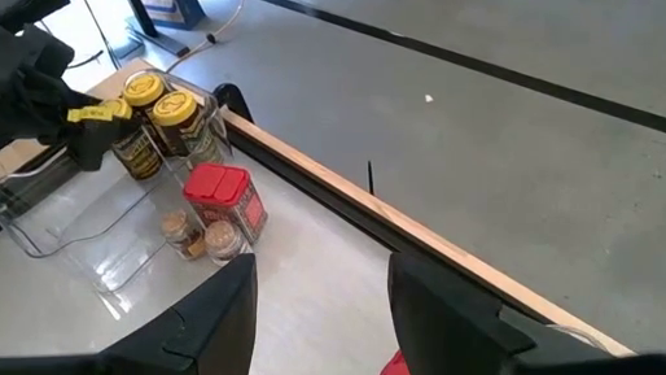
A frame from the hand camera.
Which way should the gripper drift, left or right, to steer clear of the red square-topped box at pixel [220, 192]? Right.
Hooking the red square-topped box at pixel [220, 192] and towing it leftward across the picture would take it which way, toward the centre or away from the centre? Away from the centre.
